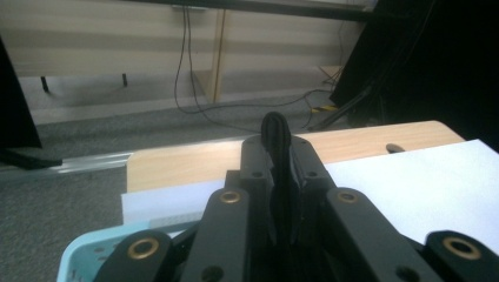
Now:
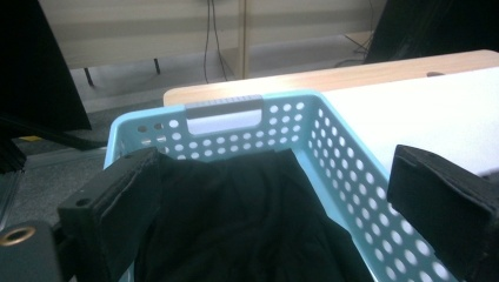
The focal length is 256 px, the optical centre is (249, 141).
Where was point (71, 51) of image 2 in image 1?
[25, 58]
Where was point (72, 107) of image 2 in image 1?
[20, 123]
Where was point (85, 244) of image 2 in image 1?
on the gripper
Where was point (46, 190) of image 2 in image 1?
out of view
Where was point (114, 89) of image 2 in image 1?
[73, 99]
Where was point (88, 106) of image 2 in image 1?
[41, 116]
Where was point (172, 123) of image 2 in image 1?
hidden
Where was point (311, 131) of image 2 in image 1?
hidden
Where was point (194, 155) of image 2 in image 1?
hidden
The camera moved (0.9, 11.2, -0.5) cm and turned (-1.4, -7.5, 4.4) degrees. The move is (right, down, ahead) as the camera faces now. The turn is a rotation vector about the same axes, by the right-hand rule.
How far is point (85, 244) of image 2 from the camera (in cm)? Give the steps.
Same point in image 1: it moves with the camera, so can't triangulate
Depth ≈ 6.0 cm
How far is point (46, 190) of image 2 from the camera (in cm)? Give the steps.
Same point in image 1: out of view, so can't triangulate
Depth ≈ 103.0 cm
